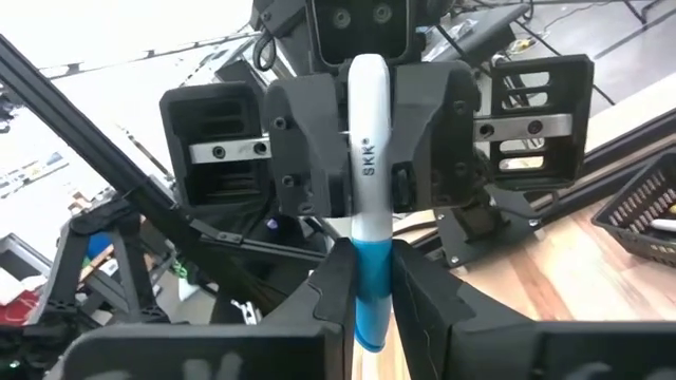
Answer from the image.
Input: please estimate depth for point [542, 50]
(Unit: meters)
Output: 2.917 m.
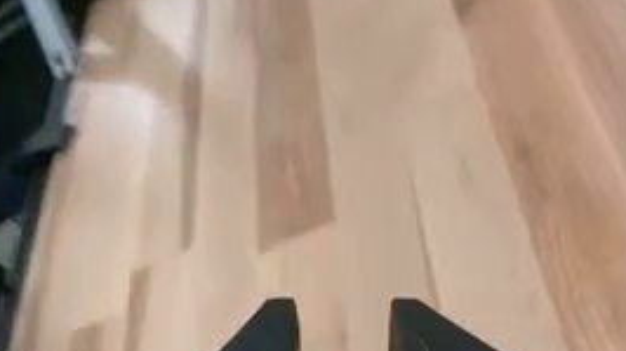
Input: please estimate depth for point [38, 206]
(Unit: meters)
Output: 0.546 m.
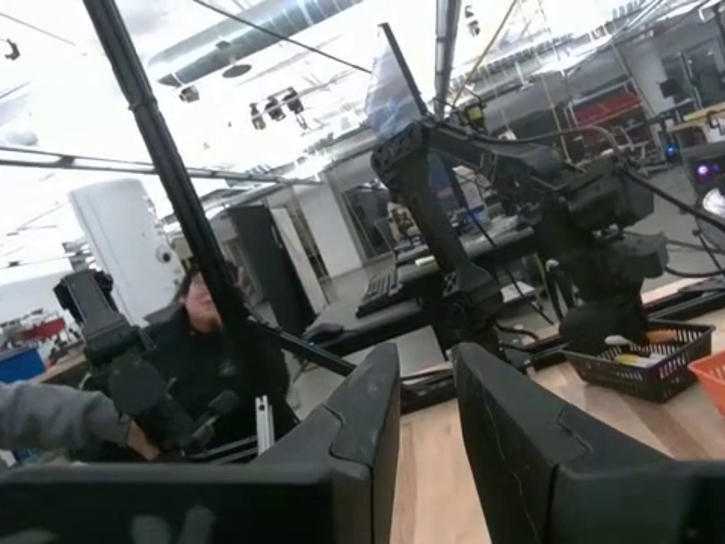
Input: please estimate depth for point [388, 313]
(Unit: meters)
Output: 1.250 m.
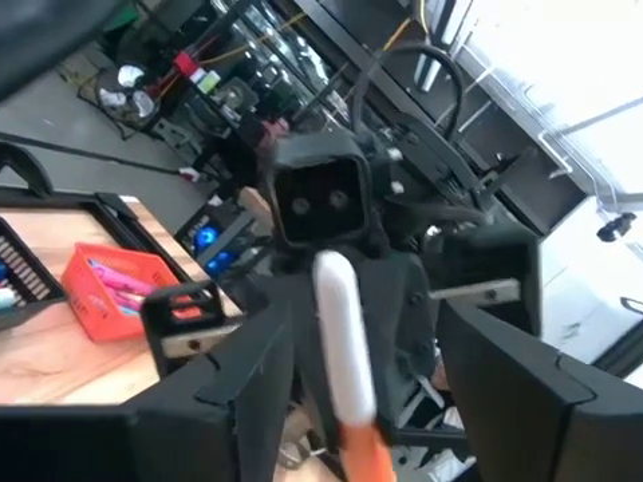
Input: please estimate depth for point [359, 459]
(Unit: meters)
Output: 0.116 m.
